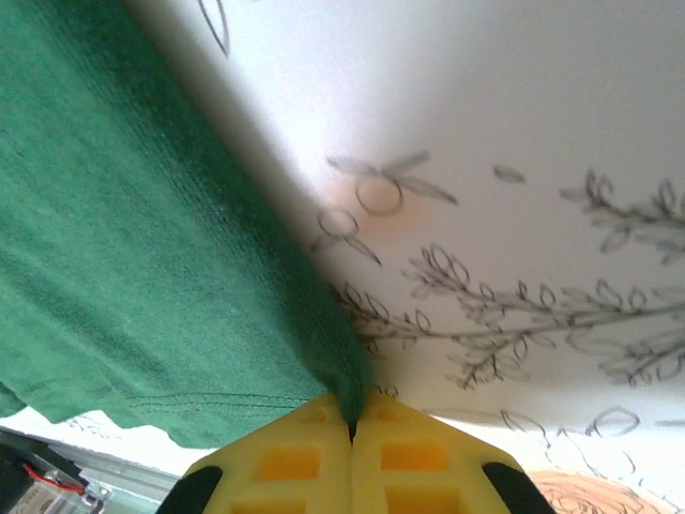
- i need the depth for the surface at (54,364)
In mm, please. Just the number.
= 150
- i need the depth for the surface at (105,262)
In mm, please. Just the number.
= 89
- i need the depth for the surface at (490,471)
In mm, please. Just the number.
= 60
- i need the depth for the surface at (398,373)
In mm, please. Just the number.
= 85
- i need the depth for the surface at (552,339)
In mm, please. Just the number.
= 64
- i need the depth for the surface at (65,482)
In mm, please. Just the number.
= 402
